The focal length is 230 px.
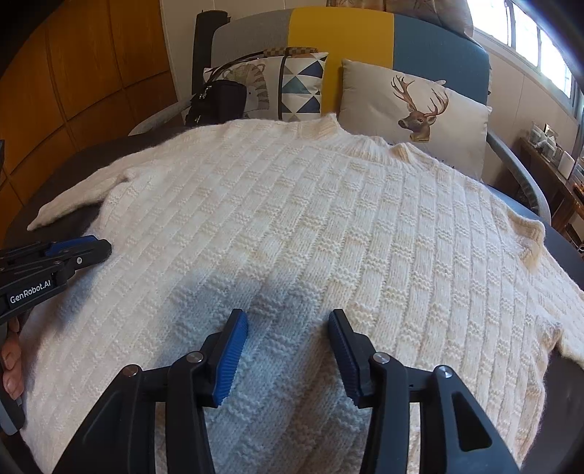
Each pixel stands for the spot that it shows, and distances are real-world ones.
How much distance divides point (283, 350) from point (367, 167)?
0.186 metres

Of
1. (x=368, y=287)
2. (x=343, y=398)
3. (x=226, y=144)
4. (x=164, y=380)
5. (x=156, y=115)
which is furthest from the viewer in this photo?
(x=156, y=115)

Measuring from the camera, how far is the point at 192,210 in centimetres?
17.2

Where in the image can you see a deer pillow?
(416, 109)

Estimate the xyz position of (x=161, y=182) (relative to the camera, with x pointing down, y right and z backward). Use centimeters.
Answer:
(-7.7, -13.2, -20.2)

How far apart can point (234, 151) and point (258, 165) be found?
0.150ft

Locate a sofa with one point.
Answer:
(365, 37)

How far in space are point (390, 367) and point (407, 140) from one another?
26.06 inches

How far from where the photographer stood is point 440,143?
0.479 m

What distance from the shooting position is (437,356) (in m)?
0.094

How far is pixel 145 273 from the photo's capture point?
0.135m

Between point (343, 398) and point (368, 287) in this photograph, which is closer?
point (343, 398)

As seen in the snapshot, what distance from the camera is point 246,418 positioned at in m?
0.083

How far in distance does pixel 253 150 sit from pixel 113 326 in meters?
0.219

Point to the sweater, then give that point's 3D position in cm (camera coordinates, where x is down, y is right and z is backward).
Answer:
(310, 226), at (-2.0, 1.7, -15.6)

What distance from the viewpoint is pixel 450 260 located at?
133 millimetres

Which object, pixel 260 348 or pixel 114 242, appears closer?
pixel 260 348

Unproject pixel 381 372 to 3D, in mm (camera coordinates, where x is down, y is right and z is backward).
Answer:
(42, 34, -68)

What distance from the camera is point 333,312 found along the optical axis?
0.110m

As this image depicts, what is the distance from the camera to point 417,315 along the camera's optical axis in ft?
0.366
